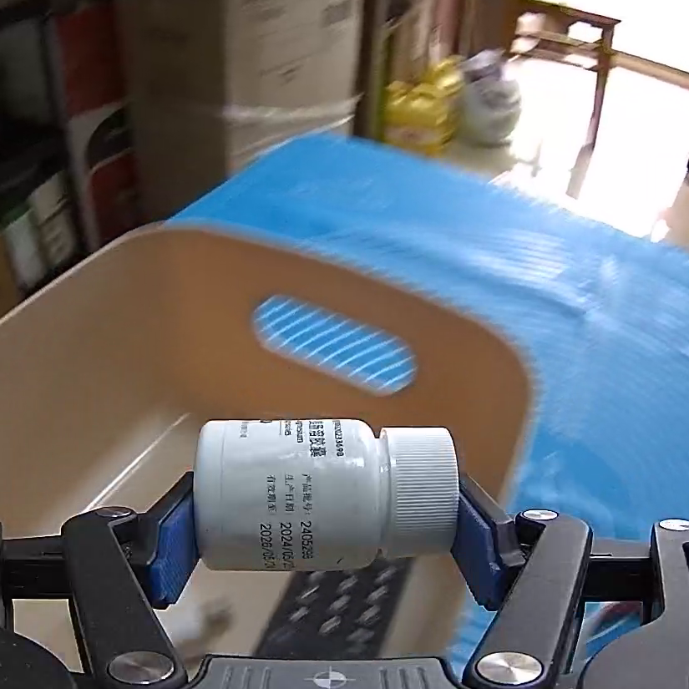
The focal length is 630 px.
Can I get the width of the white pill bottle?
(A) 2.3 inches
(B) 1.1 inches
B

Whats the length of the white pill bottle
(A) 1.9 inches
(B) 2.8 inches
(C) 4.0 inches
A

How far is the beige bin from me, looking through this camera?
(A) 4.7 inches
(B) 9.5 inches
B

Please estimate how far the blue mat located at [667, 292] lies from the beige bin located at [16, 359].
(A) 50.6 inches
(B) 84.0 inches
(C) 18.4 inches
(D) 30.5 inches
C

